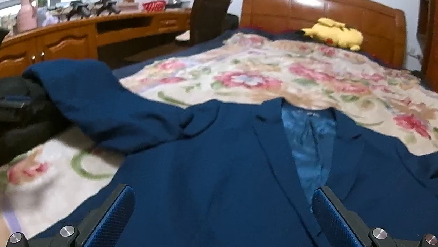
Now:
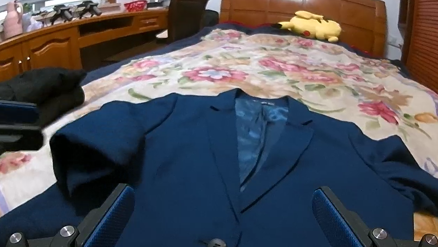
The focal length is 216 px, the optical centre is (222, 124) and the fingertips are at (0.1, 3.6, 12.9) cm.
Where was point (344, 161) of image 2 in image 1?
[397, 178]
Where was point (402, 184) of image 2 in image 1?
out of view
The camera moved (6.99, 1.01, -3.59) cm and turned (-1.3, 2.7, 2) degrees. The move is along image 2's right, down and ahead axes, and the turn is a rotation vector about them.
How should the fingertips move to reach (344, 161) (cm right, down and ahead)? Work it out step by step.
Same point in image 1: (397, 178)
Lens distortion: too large to triangulate
Depth by eye ≈ 28.9 cm
Right of the camera ≈ 18.7 cm
Down from the camera ≈ 5.6 cm
From the fingertips = (right, down, depth) - fingertips = (18.7, 5.6, 28.9) - (0.1, 3.6, 12.9) = (18.6, 2.0, 16.0) cm
Is that point where the fingertips would close? no
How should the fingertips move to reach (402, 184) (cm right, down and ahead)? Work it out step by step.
Same point in image 1: out of view, so can't triangulate
Depth by eye ≈ 21.0 cm
Right of the camera ≈ 24.9 cm
Down from the camera ≈ 8.3 cm
From the fingertips = (right, down, depth) - fingertips = (24.9, 8.3, 21.0) - (0.1, 3.6, 12.9) = (24.8, 4.7, 8.1) cm
Is that point where the fingertips would close? no
